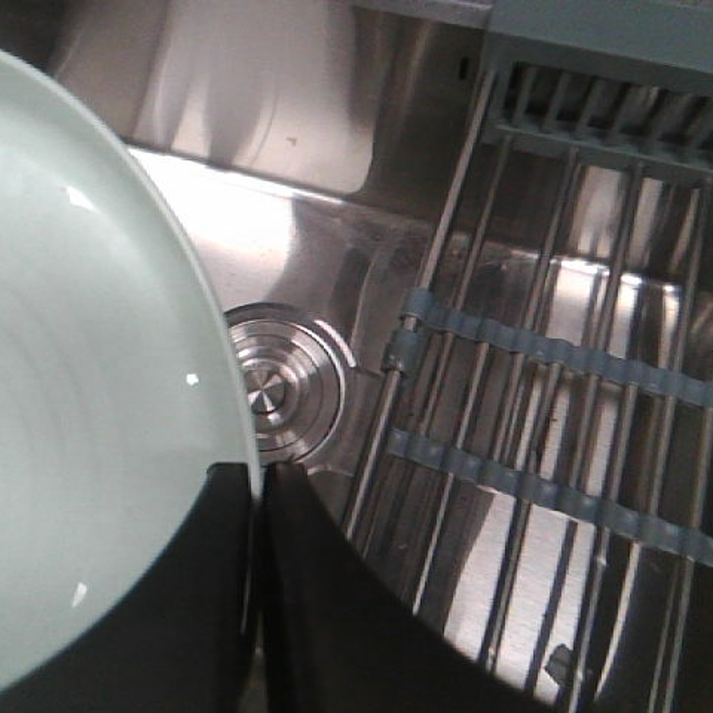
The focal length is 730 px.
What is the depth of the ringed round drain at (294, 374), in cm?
54.4
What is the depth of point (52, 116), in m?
0.144
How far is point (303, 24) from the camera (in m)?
0.424
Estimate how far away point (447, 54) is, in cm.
40.6
